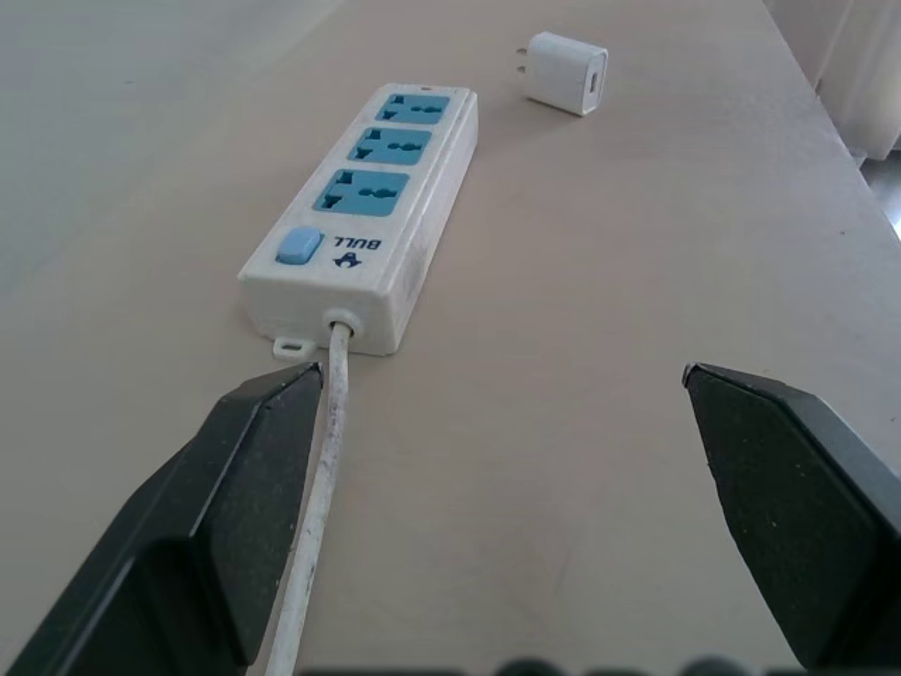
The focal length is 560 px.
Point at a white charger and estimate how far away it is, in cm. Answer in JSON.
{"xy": [565, 69], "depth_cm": 32.9}
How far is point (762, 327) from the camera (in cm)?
21.1
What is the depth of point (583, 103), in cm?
33.4
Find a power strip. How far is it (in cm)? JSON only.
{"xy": [345, 257], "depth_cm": 19.5}
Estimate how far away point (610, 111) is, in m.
0.342
